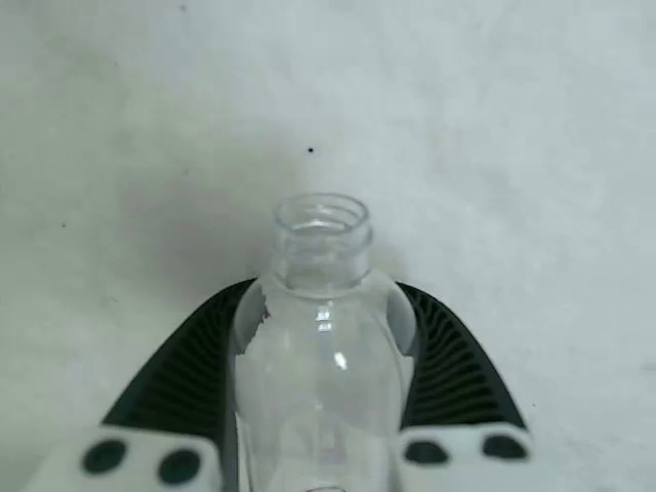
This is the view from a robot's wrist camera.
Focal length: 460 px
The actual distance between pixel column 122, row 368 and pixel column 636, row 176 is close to 5.9 inches.
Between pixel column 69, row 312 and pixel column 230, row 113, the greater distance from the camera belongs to pixel column 69, row 312.
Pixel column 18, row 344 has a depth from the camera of 5.5 inches.
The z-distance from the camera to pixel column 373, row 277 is 4.9 inches.
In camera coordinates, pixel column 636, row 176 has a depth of 4.3 inches.
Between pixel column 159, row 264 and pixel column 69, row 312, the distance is 1.3 inches.
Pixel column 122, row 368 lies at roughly 5.6 inches from the camera.
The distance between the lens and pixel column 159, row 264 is 5.0 inches.
